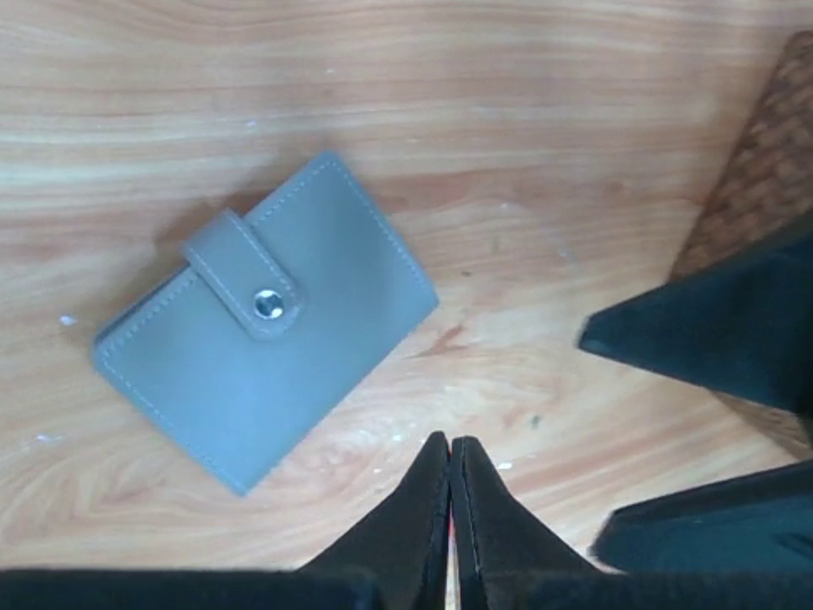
Operator: Is the breadth of the card holder at x=244, y=347 smaller than 4.7 cm? True or false?
Robot: false
Operator: Let me know the depth of the card holder at x=244, y=347. A rough figure will do.
Robot: approximately 24 cm
